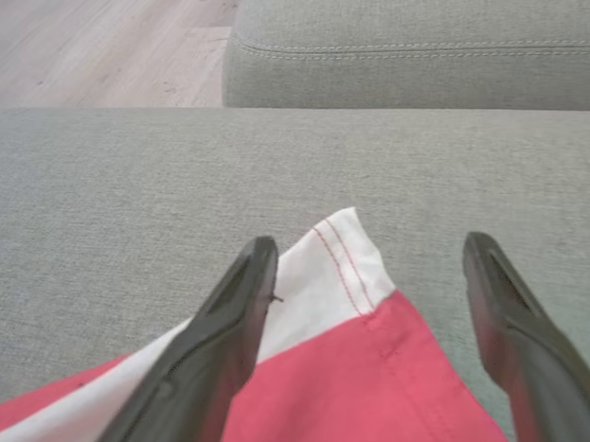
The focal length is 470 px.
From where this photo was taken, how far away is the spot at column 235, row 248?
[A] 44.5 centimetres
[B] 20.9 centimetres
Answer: B
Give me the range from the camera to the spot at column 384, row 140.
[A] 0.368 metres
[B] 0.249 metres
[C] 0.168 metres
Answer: B
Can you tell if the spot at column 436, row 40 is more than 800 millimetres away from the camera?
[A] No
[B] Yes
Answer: A
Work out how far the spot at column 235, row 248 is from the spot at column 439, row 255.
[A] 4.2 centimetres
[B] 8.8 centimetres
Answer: B
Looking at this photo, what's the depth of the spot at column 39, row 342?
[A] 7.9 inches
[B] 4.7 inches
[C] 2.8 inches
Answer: A
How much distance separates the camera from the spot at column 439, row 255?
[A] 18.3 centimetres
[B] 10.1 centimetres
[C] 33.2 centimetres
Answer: A
